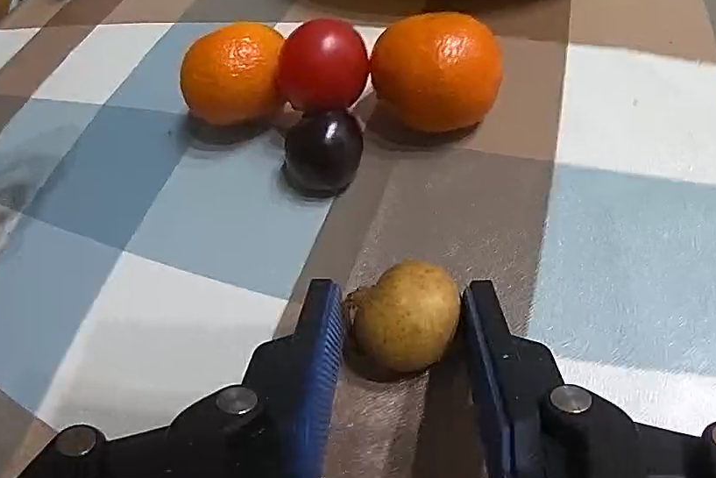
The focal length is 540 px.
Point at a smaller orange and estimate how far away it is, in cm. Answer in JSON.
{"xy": [230, 66], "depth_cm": 16.6}
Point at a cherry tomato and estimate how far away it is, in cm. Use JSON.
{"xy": [322, 66], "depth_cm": 15.8}
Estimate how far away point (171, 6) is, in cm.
27.0
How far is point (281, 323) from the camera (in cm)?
13.9
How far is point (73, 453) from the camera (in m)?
0.06
